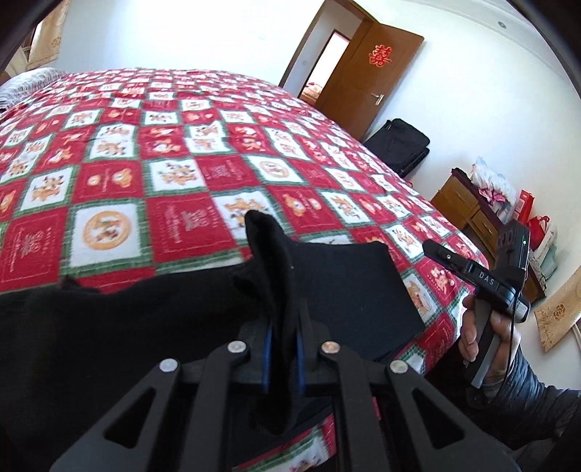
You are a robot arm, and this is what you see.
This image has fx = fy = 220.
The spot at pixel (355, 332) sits 18.8cm from the camera.
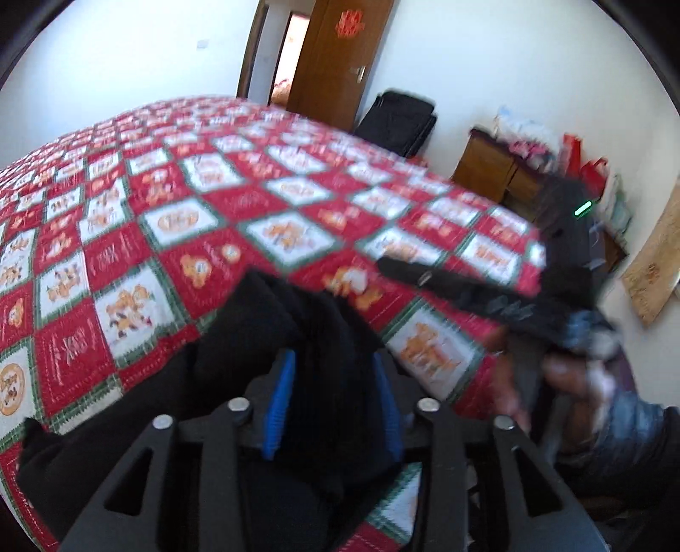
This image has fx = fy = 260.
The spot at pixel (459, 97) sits 146.4cm from the camera.
